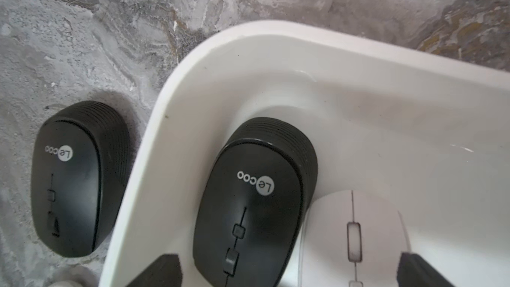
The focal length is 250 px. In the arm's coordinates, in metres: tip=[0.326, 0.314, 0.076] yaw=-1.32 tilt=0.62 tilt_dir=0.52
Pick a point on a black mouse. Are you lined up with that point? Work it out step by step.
Black mouse: pixel (257, 198)
Spot straight below the gripper: (306, 236)
Gap right in the image ≈ -0.024 m
Gap up in the image ≈ 0.020 m
Image right, in the arm's axes = (cos(yaw), sin(yaw)) = (cos(-1.32), sin(-1.32)) = (0.248, -0.969)
Image up, in the arm's axes = (-sin(yaw), cos(yaw)) = (0.969, 0.248)
Move = gap right * image right + gap up * image up = -0.024 * (0.248, -0.969) + 0.020 * (0.969, 0.248) = (0.013, 0.028) m
Goal = tip + move = (0.326, 0.314) + (0.013, 0.028) = (0.339, 0.342) m
Length of the move = sqrt(0.013^2 + 0.028^2) = 0.031 m
Lined up (within 0.02 m)? 0.031 >= 0.02, so no
